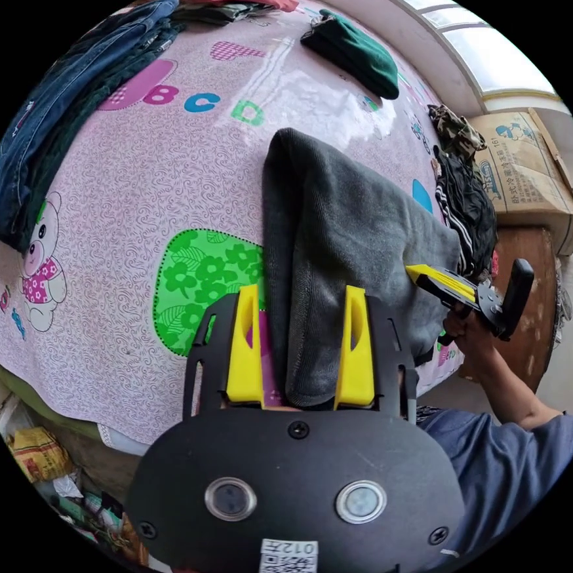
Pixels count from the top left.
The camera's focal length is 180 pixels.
camera range gap the spot at <358, 144> over the spot at <267, 452> = 217 mm
camera range gap the spot at <145, 170> over the spot at <210, 442> = 90 mm
the spot at <155, 173> distance from lens = 134 mm
the spot at <214, 233> range from camera = 169 mm
depth to the spot at <316, 261> = 180 mm
the spot at <358, 144> / the spot at <267, 452> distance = 393 mm
Euclidean distance the spot at <316, 261> to the spot at <155, 173> = 186 mm
